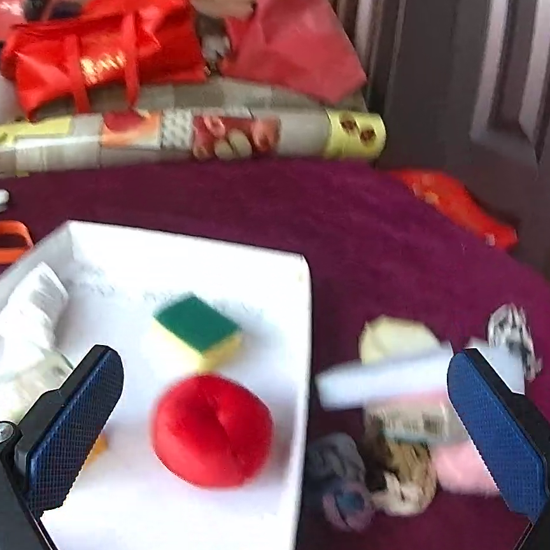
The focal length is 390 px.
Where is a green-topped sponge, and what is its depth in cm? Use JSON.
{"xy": [198, 332], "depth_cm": 27.0}
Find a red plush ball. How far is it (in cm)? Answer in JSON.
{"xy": [212, 431], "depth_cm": 17.6}
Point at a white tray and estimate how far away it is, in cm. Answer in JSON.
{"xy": [294, 465], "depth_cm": 17.5}
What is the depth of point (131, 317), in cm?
30.8
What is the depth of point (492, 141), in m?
0.784
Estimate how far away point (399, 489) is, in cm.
18.3
